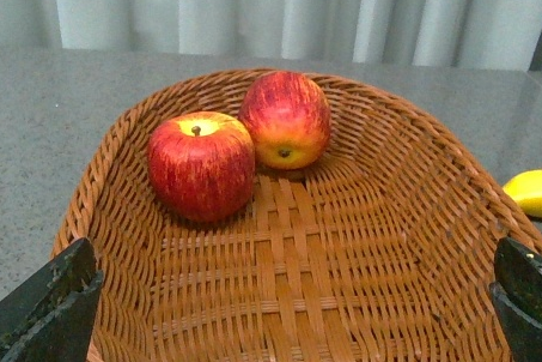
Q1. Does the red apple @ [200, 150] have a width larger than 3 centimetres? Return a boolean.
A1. True

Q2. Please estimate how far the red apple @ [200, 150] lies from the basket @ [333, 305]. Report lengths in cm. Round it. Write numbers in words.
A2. Twelve centimetres

